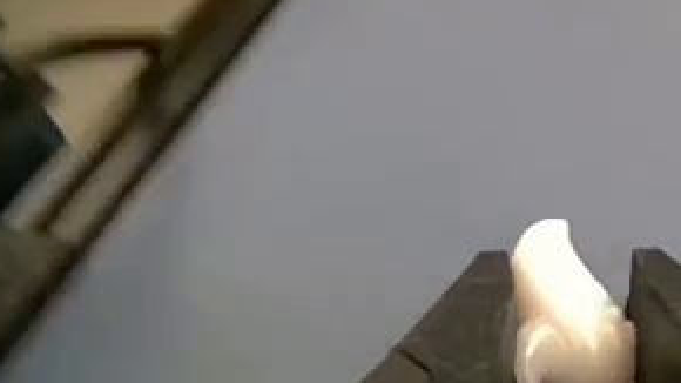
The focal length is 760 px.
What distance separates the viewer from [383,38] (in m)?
0.19

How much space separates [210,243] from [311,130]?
0.03 m

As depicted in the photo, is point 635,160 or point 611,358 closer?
point 611,358

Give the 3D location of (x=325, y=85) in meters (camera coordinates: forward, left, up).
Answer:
(0.181, 0.003, 0.025)

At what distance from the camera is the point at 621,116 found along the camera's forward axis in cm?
15.4

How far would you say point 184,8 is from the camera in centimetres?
21.0

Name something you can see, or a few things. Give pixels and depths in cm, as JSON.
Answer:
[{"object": "white trinket", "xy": [564, 320], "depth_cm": 9.7}]

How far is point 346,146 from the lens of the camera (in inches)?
6.55

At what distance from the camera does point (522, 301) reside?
0.339 ft

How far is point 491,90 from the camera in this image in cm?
16.8

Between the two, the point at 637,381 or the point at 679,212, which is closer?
the point at 637,381

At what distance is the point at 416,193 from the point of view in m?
0.15

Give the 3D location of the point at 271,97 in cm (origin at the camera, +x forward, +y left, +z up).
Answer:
(18.3, 1.5, 2.2)

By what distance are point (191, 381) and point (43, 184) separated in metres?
0.06

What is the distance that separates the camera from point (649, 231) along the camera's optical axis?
0.14 metres

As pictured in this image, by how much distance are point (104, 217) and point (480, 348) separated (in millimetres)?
113

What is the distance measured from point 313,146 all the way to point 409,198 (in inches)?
1.06

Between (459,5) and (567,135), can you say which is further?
(459,5)
